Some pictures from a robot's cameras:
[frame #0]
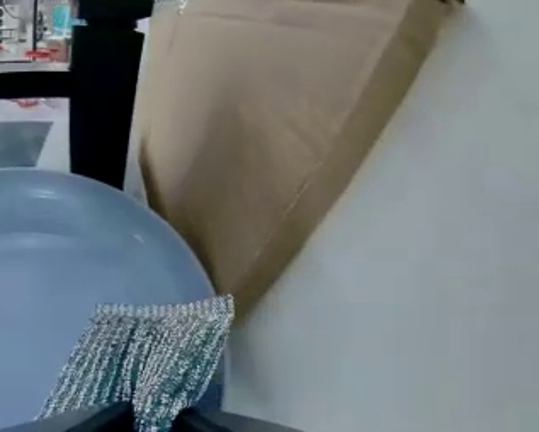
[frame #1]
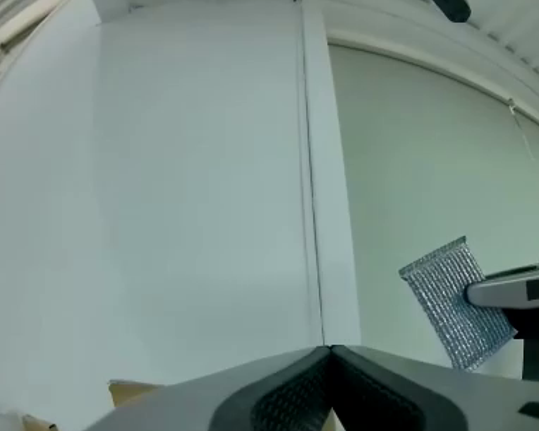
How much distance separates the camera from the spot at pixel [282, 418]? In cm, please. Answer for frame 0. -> about 10.9 centimeters
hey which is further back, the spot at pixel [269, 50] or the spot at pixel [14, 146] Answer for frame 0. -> the spot at pixel [14, 146]
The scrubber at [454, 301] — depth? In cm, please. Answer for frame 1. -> about 14.8 centimeters
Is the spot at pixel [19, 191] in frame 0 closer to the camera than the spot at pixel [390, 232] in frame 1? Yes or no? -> yes
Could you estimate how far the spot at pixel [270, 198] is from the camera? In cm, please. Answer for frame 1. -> about 58.6 centimeters
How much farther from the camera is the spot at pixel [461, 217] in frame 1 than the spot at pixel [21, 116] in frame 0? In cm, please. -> 50.7 centimeters
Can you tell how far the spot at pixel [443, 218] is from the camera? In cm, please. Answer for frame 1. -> about 77.4 centimeters
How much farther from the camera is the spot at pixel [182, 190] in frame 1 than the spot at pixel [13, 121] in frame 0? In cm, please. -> 35.4 centimeters
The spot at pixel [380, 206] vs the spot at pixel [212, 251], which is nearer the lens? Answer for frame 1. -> the spot at pixel [212, 251]
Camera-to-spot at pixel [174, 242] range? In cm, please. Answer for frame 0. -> about 13.7 centimeters
